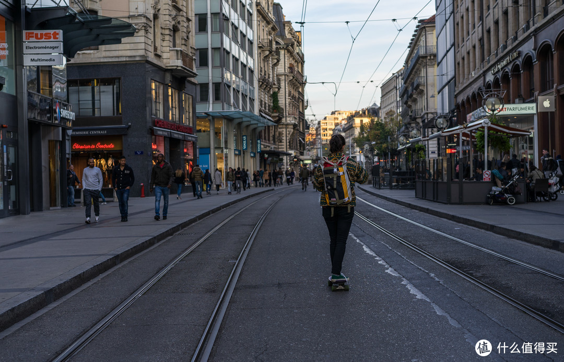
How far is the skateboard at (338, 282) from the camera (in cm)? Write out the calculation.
Edge pixels: (327, 282), (348, 282)
Actual size ≈ 22.5 cm
Apparent size = 348 - 327 = 21 px
Focal length ≈ 610 px
Depth = focal length · actual size / apparent size = 610 · 22.5 / 21 = 653.6 cm
